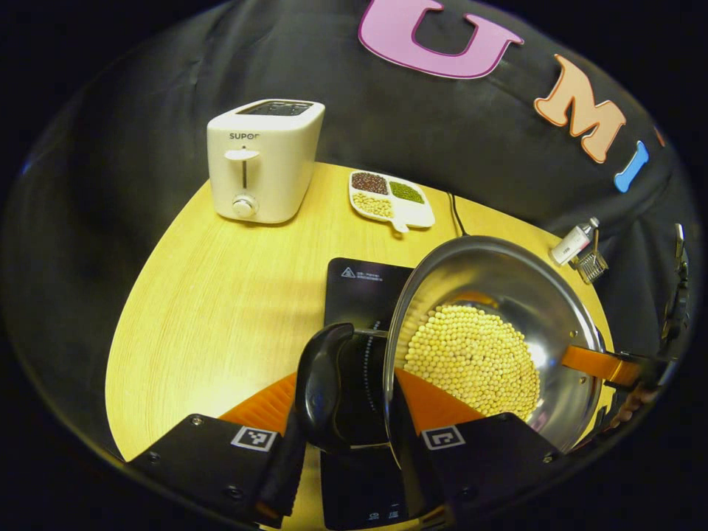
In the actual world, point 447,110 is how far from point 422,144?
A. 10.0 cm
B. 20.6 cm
A.
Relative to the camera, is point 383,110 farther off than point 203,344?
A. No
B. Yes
B.
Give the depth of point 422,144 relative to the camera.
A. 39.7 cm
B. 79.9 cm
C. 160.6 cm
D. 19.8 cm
A.
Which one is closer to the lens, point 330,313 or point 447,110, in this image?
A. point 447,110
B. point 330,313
B.
